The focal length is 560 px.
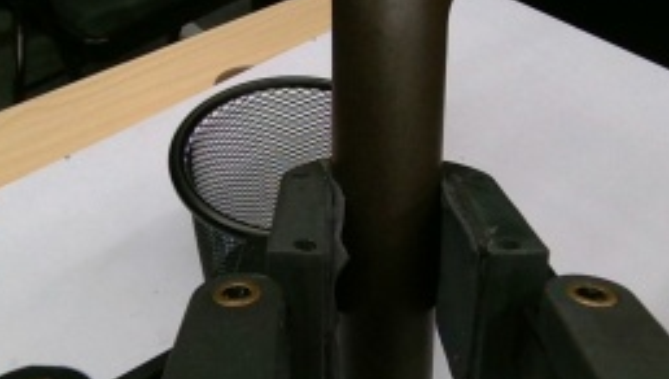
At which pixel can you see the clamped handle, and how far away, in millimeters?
(387,157), 82 millimeters

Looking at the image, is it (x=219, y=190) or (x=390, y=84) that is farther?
(x=219, y=190)

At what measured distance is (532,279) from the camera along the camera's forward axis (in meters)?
0.08

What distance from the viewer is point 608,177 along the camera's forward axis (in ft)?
1.14

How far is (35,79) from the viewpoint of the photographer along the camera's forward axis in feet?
4.37

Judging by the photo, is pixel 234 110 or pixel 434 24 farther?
pixel 234 110

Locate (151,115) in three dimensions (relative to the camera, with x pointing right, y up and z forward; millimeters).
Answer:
(-130, 52, 407)

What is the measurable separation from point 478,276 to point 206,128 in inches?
6.41

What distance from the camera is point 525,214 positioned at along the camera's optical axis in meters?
0.32

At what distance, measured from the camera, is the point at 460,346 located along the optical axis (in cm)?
8.5

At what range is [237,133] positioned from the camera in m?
0.24

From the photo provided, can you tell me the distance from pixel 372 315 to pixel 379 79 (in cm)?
3.8

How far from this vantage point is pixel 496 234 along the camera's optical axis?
81mm

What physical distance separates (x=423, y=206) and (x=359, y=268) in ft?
0.05

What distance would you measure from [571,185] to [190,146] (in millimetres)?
239

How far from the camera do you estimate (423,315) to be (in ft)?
0.32

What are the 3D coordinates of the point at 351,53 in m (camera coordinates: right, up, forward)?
(0.002, 0.019, 0.081)

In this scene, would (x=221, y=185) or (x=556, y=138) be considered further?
(x=556, y=138)
